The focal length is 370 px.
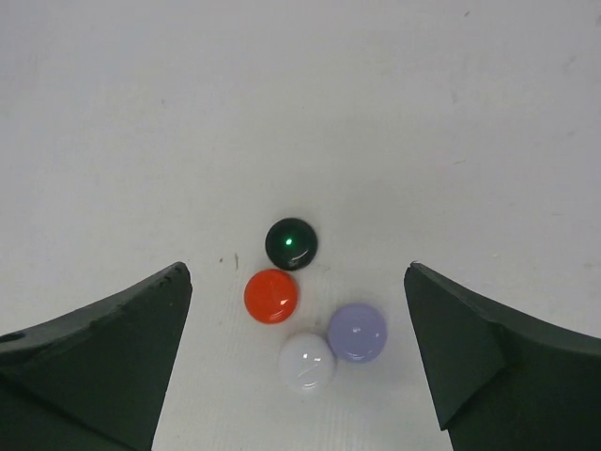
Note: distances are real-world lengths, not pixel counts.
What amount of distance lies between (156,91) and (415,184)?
319 millimetres

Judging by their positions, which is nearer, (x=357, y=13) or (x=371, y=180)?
(x=371, y=180)

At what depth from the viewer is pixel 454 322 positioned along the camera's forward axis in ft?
0.339

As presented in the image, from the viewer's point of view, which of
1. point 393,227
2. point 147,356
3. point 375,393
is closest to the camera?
point 147,356

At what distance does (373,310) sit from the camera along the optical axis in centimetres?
30.5

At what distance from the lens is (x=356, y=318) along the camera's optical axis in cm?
30.2

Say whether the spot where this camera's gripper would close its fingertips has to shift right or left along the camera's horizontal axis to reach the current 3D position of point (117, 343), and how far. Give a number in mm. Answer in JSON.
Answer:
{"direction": "left", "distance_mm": 44}

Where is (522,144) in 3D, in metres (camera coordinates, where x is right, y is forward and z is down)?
(0.200, 0.328, -0.076)

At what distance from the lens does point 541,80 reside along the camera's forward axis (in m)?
0.340

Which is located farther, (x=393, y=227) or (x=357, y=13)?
(x=357, y=13)

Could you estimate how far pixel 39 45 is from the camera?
49.7 centimetres

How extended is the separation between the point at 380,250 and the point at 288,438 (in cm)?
18.0

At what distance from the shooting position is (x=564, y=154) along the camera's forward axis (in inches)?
12.54

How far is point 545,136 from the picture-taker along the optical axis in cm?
32.6

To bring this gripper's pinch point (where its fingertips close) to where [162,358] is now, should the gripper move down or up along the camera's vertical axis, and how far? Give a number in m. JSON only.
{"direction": "down", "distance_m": 0.025}

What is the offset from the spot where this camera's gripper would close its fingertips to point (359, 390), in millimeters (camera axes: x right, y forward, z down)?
(49, 156, 119)

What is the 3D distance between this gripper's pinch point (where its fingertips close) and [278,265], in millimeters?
186

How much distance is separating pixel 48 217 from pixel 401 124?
1.330ft

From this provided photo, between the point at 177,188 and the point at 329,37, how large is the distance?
0.773 ft

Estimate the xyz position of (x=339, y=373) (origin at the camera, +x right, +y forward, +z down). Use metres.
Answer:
(0.032, 0.312, 0.124)

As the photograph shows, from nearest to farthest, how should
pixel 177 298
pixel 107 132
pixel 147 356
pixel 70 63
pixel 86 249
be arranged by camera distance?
pixel 147 356, pixel 177 298, pixel 86 249, pixel 107 132, pixel 70 63

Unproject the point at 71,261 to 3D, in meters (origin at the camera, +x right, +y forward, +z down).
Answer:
(-0.252, 0.396, 0.037)

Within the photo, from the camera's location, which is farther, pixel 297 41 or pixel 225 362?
pixel 297 41

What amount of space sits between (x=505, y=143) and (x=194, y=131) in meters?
0.316

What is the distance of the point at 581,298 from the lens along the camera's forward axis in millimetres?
288

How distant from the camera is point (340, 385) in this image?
1.014 feet

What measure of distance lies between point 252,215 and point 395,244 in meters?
0.142
